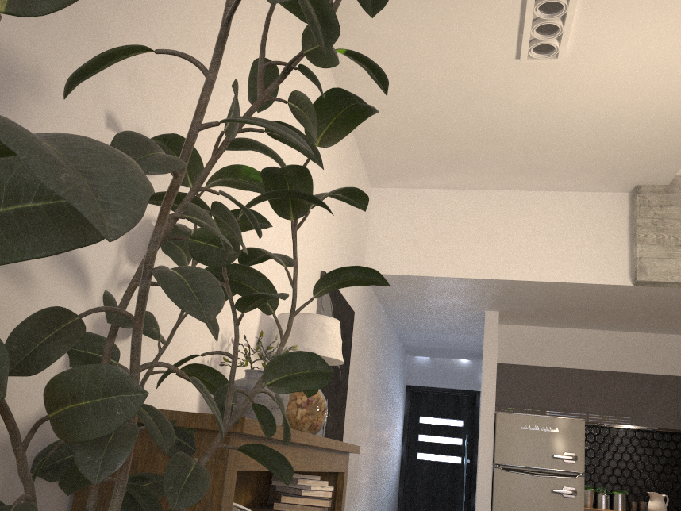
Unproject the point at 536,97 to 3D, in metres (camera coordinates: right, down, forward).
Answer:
(1.30, -1.05, 4.74)

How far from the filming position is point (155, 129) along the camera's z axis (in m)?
2.21

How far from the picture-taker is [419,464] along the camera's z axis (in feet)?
33.7

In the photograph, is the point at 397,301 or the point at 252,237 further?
the point at 397,301

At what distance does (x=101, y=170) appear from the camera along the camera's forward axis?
49 cm

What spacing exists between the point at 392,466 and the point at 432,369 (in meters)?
1.83

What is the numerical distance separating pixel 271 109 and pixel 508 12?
149cm

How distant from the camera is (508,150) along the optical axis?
18.1 feet

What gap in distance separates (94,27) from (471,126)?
374cm

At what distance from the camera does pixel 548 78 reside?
4.51 m

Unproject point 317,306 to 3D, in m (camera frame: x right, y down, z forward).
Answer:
(-0.15, 0.33, 4.51)

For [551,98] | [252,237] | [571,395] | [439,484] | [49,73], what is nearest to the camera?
[49,73]

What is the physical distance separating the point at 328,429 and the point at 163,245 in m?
2.94

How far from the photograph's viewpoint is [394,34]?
420 cm

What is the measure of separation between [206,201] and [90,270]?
0.83 meters

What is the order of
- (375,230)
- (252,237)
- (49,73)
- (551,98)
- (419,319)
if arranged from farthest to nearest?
1. (419,319)
2. (375,230)
3. (551,98)
4. (252,237)
5. (49,73)

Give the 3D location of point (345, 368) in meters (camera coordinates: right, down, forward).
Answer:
(0.04, 0.88, 5.42)

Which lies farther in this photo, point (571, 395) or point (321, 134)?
point (571, 395)

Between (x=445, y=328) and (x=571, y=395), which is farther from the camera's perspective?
(x=445, y=328)

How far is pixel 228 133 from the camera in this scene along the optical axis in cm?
140

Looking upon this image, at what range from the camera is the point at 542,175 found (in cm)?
592

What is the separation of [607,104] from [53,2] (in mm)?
4659

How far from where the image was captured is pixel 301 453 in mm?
2501
